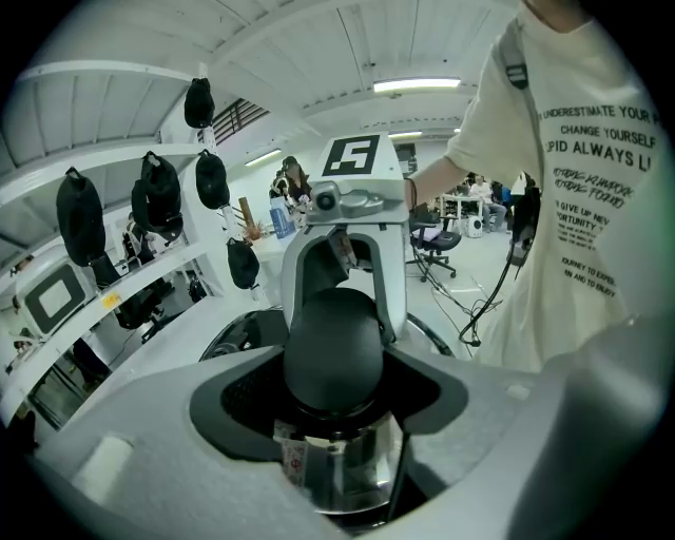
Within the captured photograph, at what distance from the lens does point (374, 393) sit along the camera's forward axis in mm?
78

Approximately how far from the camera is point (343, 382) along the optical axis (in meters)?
0.076

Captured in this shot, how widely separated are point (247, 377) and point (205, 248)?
2.307ft

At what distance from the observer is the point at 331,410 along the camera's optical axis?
6.8 centimetres

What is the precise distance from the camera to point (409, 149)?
3889 millimetres

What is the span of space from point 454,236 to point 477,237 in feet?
5.626

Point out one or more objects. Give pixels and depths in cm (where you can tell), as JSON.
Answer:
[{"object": "black knob", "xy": [332, 348], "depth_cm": 9.1}, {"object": "steel lid", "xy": [340, 468]}]

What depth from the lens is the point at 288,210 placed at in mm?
1661

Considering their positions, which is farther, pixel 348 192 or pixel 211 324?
pixel 211 324

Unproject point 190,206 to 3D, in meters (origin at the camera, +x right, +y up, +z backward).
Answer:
(-0.944, 0.409, -0.809)

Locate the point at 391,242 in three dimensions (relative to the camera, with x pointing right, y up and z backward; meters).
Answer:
(0.046, 0.020, -0.120)

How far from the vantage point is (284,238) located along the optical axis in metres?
1.550

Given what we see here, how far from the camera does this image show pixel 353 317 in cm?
10.4

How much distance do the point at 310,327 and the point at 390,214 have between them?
0.362ft

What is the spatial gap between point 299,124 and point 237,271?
3.629 meters

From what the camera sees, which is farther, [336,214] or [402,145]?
[402,145]

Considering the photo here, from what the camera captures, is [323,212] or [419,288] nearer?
[323,212]

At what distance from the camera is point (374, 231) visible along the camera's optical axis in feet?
0.424
